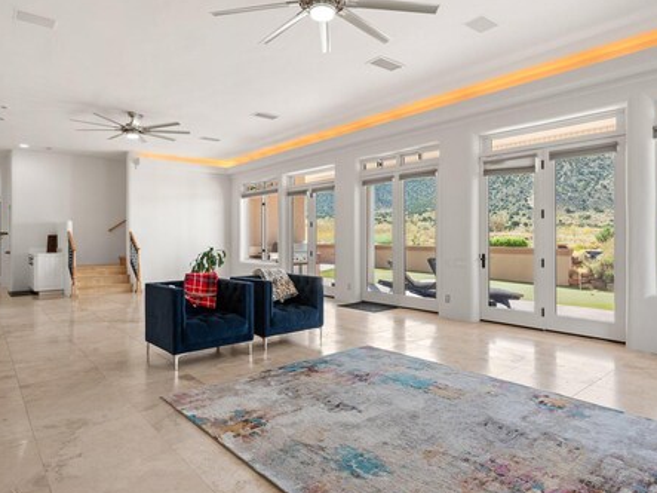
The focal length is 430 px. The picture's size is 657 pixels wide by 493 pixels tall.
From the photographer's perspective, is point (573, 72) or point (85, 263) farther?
point (85, 263)

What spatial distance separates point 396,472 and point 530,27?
14.7ft

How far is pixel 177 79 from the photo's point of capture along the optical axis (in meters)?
5.92

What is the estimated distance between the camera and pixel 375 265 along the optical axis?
852 centimetres

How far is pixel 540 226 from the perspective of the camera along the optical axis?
6044mm

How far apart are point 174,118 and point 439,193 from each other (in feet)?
16.4

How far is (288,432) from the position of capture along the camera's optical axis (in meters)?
2.90

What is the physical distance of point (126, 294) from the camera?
32.1 feet

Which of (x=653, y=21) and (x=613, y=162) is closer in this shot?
(x=653, y=21)

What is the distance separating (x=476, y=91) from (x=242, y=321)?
4.64 metres

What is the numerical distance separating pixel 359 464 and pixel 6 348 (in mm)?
4789

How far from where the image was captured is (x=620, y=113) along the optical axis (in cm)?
530

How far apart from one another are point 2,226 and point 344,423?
41.6 feet

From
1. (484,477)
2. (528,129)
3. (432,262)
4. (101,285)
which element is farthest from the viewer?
(101,285)

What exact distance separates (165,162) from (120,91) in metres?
5.01

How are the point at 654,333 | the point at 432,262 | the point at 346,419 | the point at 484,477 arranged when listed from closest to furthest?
the point at 484,477 → the point at 346,419 → the point at 654,333 → the point at 432,262

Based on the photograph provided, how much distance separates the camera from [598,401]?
3.52 m

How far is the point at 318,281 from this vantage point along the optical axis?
5.49 m

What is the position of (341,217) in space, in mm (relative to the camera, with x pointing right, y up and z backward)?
(259, 597, -8771)

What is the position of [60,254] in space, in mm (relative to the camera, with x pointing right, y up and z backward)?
(-6124, -181, -9636)

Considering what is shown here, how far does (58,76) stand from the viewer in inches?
225

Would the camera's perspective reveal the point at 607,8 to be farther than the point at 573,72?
No

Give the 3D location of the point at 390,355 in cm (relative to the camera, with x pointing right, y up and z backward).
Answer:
(68, -119, -477)
